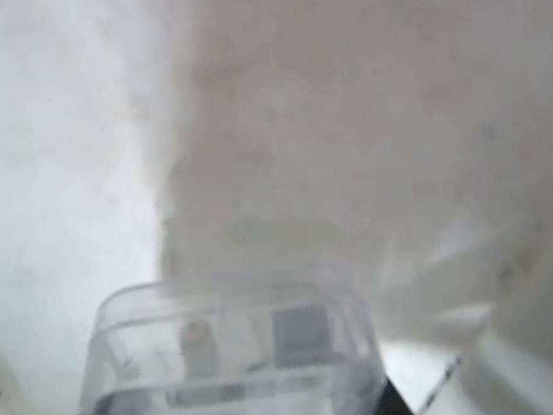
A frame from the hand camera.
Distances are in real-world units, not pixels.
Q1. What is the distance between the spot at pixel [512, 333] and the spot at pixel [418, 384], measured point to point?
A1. around 40 millimetres

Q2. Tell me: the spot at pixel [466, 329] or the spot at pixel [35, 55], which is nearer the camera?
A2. the spot at pixel [35, 55]

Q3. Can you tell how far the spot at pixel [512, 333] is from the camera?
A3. around 96 millimetres

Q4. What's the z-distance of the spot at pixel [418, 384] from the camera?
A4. around 128 millimetres

